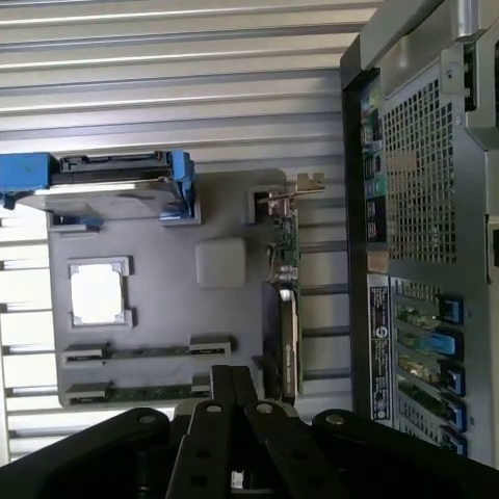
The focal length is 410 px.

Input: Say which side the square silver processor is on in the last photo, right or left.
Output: Left
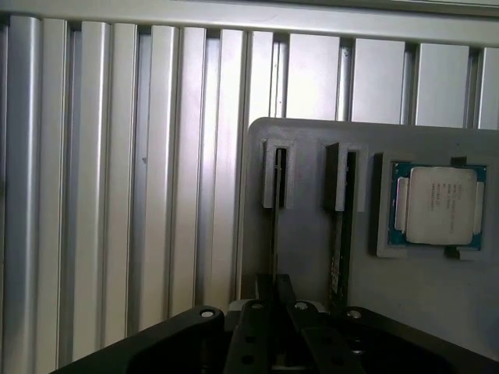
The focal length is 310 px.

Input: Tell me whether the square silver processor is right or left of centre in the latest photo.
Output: Right
